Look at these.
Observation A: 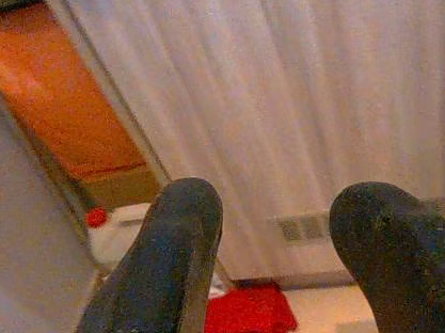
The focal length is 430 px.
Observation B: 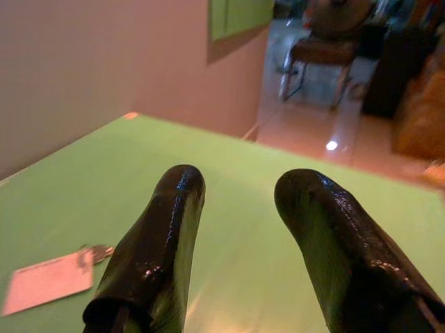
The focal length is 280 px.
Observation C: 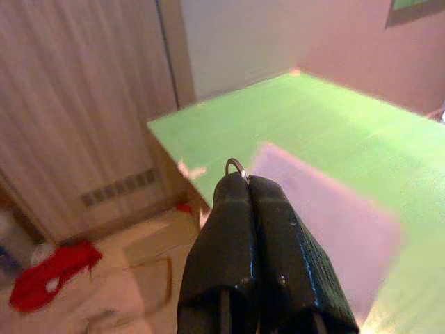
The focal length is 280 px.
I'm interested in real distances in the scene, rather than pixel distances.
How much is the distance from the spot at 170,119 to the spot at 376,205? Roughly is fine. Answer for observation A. 54 cm
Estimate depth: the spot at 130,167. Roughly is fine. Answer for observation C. 90 cm
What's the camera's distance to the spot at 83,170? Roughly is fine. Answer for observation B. 44 cm
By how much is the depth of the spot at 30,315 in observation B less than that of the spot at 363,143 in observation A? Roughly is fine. 31 cm
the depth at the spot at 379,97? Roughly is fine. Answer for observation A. 52 cm
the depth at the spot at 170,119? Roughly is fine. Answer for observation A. 61 cm
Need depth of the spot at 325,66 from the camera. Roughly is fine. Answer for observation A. 50 cm
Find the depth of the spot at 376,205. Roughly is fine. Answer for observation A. 8 cm
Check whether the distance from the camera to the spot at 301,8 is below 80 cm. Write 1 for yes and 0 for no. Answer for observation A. 1
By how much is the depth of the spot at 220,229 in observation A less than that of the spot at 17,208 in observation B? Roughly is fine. 26 cm
